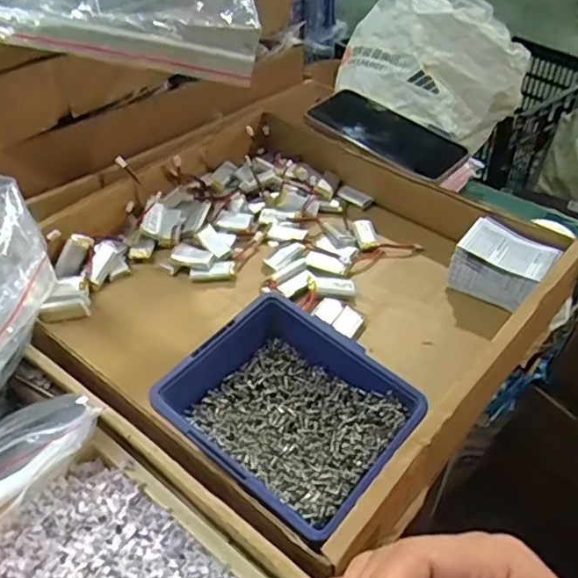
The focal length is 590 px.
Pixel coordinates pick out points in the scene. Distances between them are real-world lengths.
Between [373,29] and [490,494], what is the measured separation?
100.1 cm

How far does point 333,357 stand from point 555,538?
2.635ft

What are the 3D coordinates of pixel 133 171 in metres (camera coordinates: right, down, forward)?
(-0.147, -0.110, 0.564)

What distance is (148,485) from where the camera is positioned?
0.364 metres

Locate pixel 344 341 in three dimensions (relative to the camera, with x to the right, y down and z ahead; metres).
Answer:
(0.038, 0.036, 0.402)

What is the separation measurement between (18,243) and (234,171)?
27.7cm

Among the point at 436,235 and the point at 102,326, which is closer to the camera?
the point at 102,326

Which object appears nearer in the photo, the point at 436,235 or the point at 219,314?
the point at 219,314

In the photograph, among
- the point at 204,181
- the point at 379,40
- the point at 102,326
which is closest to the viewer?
the point at 102,326

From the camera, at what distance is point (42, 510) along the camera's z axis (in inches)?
13.96

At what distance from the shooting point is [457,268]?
0.508 m

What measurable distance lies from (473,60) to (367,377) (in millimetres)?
1068

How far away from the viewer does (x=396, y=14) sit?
1.266 meters

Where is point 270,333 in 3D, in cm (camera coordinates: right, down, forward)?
(-1.3, 3.3, 43.2)

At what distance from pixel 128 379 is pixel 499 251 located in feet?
1.029

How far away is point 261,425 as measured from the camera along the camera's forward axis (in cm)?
38.7

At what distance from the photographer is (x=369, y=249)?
55.3cm

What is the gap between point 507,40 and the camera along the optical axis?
48.91 inches

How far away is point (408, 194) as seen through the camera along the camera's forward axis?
0.569 metres

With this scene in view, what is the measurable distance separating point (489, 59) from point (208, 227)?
37.19 inches

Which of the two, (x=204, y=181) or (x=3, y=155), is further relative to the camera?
(x=204, y=181)

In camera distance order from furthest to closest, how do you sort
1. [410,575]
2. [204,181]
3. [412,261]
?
[204,181]
[412,261]
[410,575]

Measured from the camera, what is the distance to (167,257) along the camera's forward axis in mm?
538
